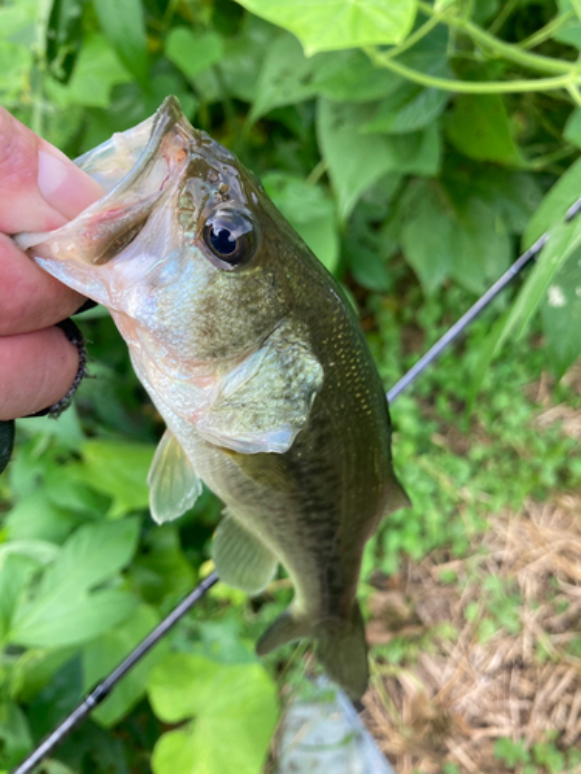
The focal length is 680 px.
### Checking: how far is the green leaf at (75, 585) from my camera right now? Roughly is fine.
Roughly 32 centimeters.

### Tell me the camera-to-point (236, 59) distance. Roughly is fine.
I'd say 42 centimeters.

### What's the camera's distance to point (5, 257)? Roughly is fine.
Close to 19 centimeters.

